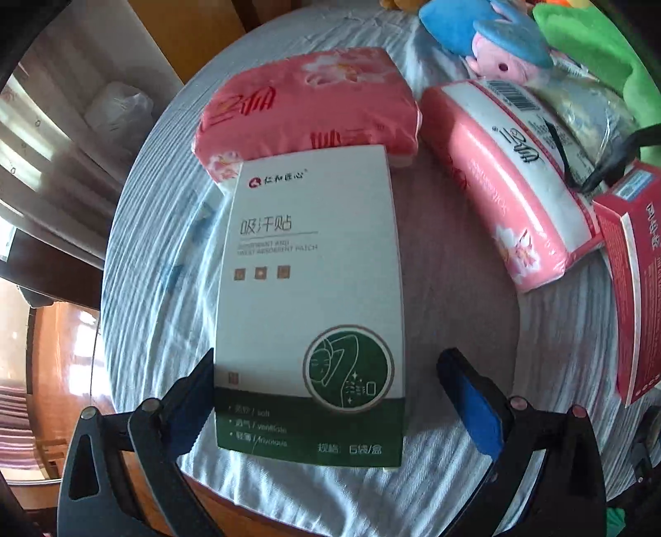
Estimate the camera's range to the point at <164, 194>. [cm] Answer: Approximately 15.0 centimeters.
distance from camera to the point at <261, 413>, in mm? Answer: The depth is 82 millimeters.
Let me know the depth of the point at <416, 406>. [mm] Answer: The depth is 101 millimeters.
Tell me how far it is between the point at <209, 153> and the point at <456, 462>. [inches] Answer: They're about 7.8 inches apart.
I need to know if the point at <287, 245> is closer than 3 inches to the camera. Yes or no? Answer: no
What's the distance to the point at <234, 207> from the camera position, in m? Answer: 0.109 meters or so.
